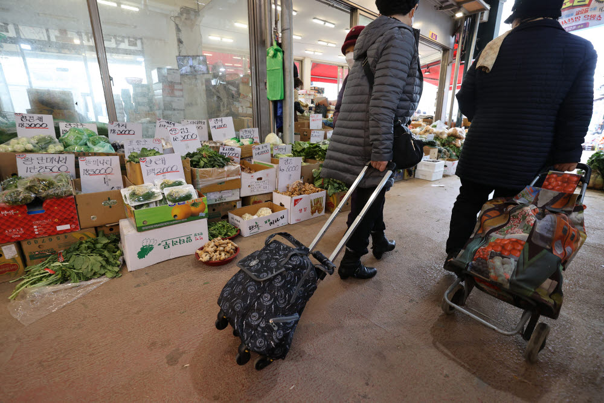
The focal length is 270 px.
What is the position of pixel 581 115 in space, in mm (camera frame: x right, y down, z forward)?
(1634, -504, 1602)

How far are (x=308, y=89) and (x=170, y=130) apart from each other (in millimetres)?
10775

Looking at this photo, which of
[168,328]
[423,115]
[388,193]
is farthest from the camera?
[423,115]

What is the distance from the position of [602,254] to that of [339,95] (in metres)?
2.99

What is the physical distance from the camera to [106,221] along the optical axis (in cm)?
244

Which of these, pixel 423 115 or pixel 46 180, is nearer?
pixel 46 180

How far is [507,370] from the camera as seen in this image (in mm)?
1442

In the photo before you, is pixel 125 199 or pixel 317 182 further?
pixel 317 182

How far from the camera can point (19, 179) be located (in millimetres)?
2225

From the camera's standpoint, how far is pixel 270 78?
4504mm

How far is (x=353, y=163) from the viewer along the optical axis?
1.87 m

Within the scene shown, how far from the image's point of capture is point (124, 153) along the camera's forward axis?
9.82ft

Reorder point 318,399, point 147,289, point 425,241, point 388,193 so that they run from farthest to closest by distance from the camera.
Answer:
point 388,193
point 425,241
point 147,289
point 318,399

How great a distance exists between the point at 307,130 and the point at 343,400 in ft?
15.6

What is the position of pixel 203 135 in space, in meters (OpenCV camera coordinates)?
(-1.43, -0.97, 3.99)

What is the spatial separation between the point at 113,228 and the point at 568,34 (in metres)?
3.61

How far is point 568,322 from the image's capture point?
1.78m

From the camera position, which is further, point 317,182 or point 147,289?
point 317,182

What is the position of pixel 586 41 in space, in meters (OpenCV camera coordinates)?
(1.62, -0.91, 1.56)

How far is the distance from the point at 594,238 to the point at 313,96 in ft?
21.8

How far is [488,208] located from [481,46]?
9.82 meters

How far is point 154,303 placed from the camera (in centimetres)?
188

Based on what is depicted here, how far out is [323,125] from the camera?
6152mm
